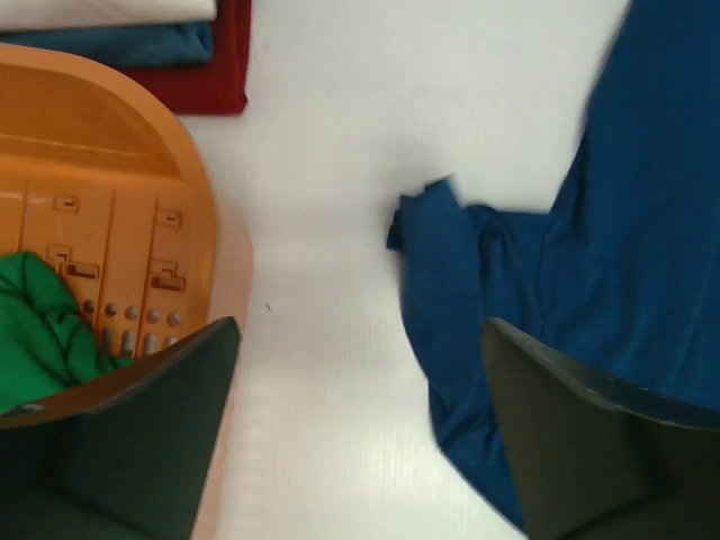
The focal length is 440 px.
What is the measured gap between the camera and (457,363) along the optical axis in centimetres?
33.9

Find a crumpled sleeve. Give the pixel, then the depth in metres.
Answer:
(444, 242), 0.339 metres

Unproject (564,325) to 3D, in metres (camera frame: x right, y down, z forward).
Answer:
(0.164, 0.034, 0.339)

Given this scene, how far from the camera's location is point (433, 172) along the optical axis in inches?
13.71

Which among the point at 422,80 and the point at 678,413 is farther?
the point at 422,80

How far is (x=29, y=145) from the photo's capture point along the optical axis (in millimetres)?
315

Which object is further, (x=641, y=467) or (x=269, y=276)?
(x=269, y=276)

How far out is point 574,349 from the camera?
1.105 ft

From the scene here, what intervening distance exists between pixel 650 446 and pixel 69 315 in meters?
0.351

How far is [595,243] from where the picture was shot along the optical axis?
33.8 cm

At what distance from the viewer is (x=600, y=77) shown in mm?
343

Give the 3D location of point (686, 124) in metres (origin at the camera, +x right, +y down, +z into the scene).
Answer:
(0.265, -0.126, 0.339)

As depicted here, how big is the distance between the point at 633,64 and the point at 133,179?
0.405m

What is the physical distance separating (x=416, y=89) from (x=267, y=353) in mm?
244

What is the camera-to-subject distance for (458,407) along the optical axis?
0.339 meters

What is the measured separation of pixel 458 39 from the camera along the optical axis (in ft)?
1.147

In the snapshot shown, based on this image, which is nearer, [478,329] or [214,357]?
[214,357]

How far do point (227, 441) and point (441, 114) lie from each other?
1.026 ft
